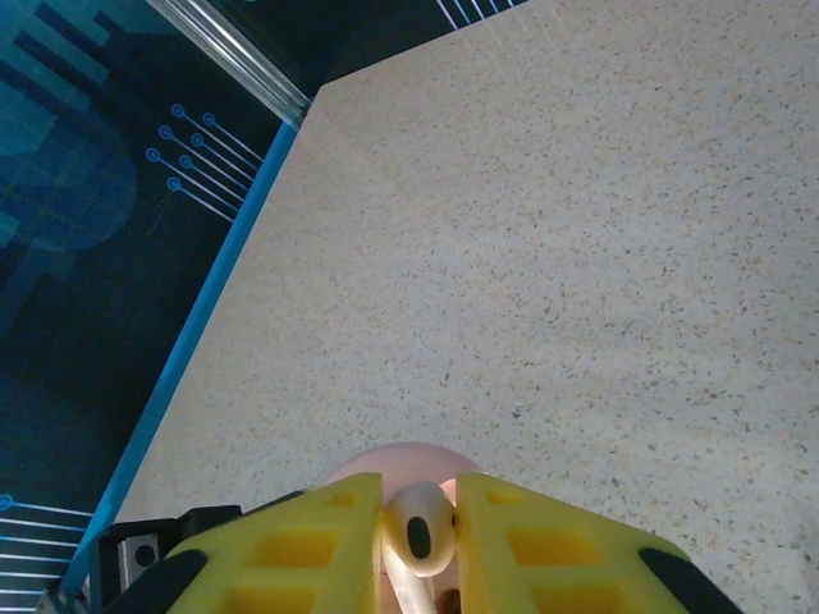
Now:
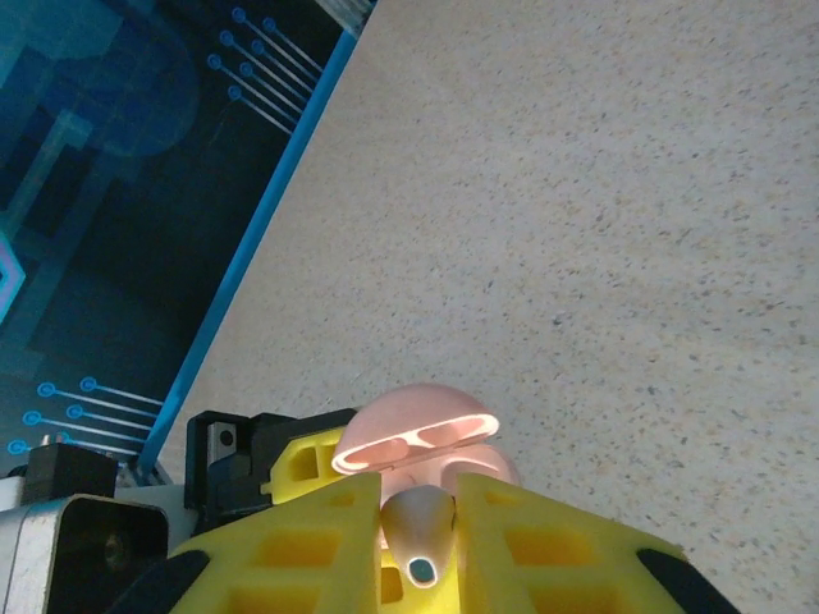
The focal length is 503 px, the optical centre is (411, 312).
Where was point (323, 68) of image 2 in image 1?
[263, 158]
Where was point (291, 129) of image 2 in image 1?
[232, 218]
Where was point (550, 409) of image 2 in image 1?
hidden
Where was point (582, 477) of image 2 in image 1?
hidden
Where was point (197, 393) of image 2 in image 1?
[135, 501]
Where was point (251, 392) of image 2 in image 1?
[197, 498]
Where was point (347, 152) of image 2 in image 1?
[292, 242]
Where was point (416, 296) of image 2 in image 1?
[372, 389]
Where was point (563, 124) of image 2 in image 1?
[504, 220]
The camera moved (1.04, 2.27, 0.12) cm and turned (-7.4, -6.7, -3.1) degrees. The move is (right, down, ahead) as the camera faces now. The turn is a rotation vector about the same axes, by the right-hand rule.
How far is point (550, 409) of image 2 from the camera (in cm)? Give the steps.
Match in image 1: hidden, so can't triangulate
Estimated depth: about 29.2 cm
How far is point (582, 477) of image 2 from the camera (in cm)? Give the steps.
Match in image 1: hidden, so can't triangulate
Estimated depth: about 26.5 cm
